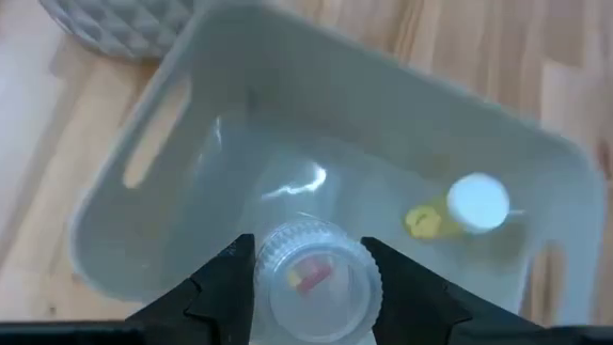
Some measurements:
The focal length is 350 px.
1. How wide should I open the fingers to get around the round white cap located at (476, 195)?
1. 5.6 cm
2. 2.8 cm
2
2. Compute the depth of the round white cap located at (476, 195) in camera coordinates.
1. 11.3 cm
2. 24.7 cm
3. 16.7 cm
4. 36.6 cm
3
